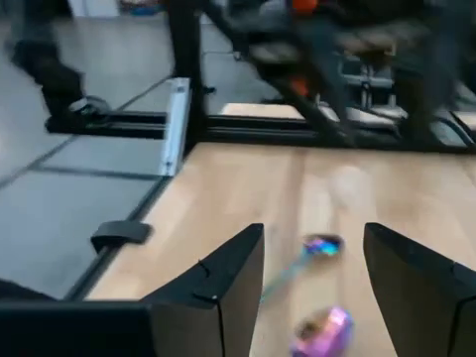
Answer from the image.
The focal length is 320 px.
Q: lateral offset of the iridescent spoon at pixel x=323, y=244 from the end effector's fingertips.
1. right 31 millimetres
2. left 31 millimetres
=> 1. right 31 millimetres
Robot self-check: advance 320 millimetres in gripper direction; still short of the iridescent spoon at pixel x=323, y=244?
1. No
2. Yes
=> 1. No
